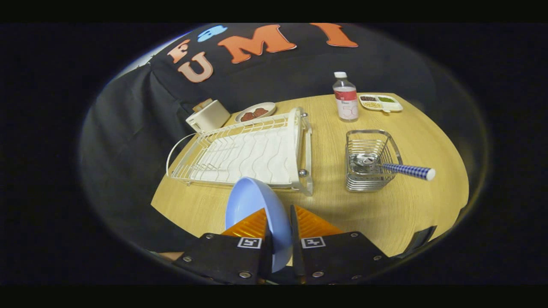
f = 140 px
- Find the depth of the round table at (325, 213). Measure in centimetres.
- I'd say 23.6 cm.
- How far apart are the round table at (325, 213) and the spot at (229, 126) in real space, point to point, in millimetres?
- Around 425 mm.
